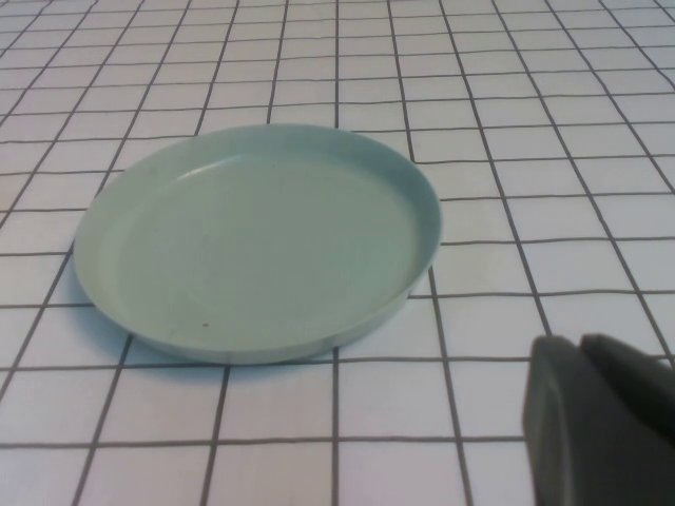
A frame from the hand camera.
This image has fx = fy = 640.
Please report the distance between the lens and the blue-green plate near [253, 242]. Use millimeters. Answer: ~351 mm
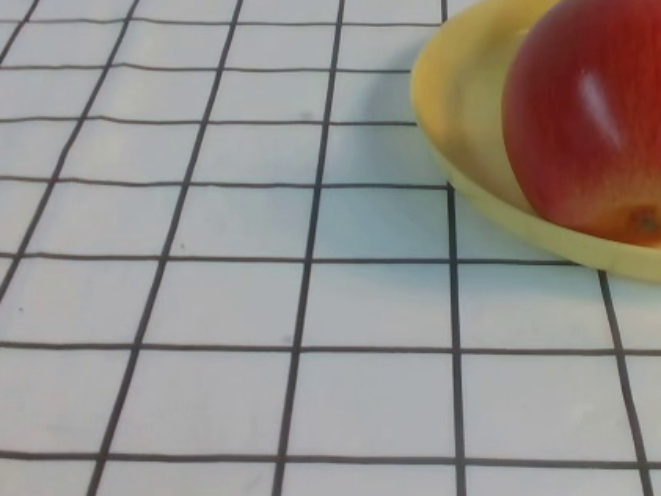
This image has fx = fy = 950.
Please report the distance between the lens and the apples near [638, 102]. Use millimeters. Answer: ~259 mm
